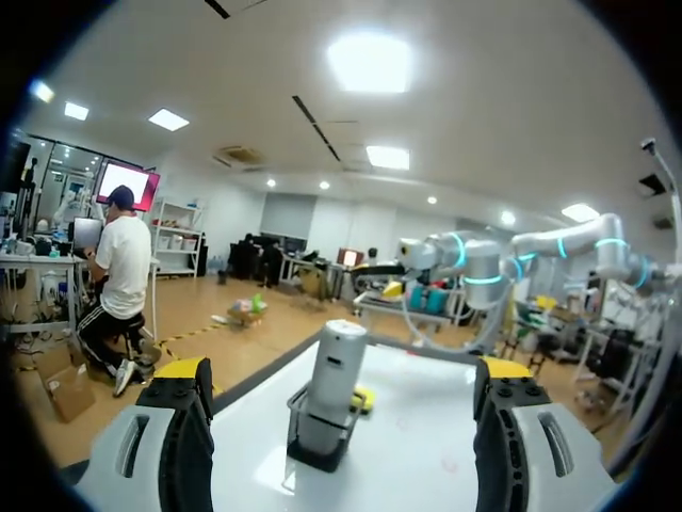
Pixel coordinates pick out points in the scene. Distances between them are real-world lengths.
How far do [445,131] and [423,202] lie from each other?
2.51 m

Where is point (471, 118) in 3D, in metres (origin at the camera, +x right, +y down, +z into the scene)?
(1.278, -1.483, 1.694)

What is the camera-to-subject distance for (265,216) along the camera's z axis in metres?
5.71

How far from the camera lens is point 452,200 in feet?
12.97

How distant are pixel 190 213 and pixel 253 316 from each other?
331.6cm

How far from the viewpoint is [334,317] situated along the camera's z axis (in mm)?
3729

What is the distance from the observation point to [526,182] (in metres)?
2.41

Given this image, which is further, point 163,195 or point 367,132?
point 163,195

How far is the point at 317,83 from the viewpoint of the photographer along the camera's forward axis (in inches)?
65.94

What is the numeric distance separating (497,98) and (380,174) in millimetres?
2672

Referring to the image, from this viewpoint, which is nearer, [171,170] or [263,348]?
[263,348]

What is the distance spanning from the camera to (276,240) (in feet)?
18.02

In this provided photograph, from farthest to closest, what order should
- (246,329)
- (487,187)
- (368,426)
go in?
(487,187), (246,329), (368,426)

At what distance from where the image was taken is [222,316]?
254.1 centimetres

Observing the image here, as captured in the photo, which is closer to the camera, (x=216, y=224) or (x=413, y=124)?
(x=413, y=124)

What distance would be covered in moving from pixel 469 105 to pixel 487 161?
3.784 ft

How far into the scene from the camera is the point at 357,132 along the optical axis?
8.491 feet

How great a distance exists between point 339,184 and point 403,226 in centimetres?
167.7

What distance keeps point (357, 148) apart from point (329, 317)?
2.71m

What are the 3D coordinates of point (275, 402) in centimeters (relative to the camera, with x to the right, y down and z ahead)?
(-12.4, 24.2, 32.6)

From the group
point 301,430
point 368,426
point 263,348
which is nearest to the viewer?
point 301,430

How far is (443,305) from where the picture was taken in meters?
1.61

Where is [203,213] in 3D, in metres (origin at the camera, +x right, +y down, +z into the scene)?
(-3.202, -1.118, 4.227)
